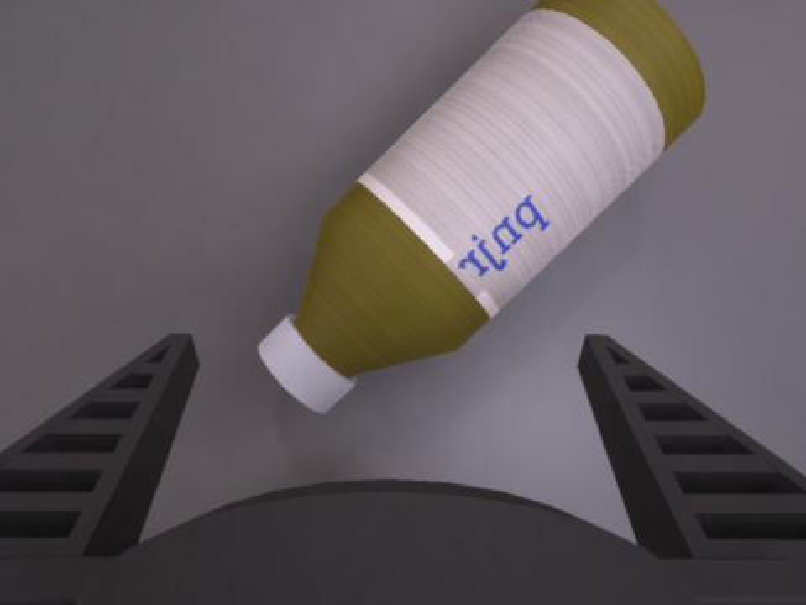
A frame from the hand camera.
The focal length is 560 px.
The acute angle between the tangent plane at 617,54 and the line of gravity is 87 degrees.
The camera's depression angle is 88 degrees.
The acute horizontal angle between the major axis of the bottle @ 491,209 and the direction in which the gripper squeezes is 44 degrees.
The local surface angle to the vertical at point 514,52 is 44 degrees.
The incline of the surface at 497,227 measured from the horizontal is 19 degrees.
